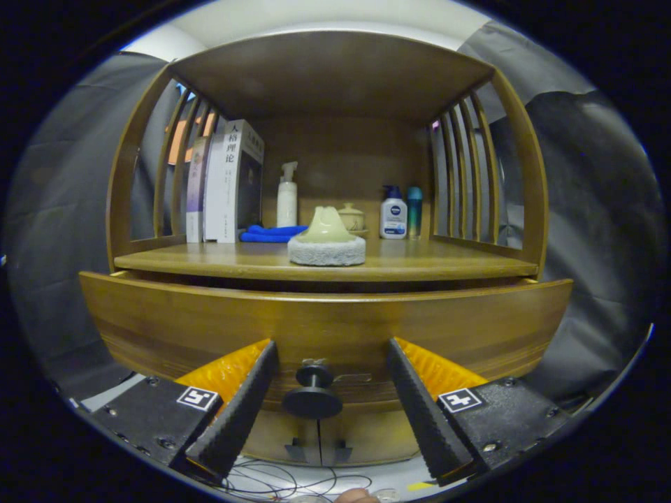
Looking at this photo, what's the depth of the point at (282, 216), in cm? About 47.1 cm
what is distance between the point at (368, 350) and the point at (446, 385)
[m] About 0.073 m
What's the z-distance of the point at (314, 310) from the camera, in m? About 0.138 m
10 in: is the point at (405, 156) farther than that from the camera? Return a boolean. True
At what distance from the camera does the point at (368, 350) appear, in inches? About 5.7 in
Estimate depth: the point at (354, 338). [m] About 0.142 m
